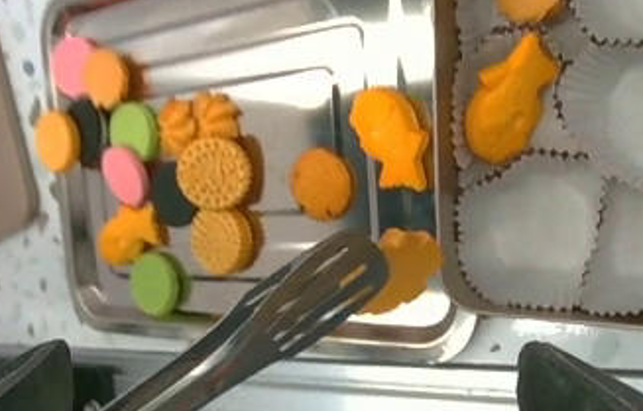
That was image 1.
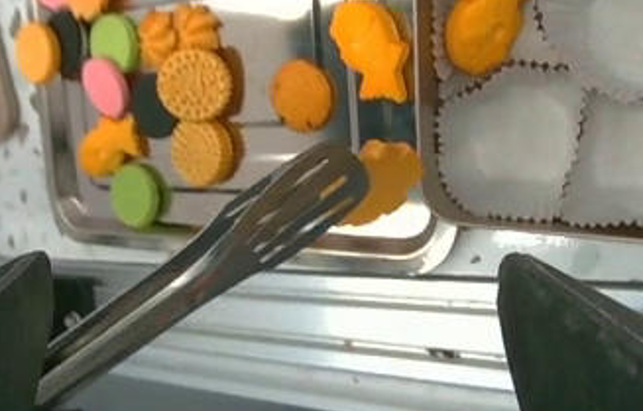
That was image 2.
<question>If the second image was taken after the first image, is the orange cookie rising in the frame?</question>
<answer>Yes</answer>
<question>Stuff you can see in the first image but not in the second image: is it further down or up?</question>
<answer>Up</answer>
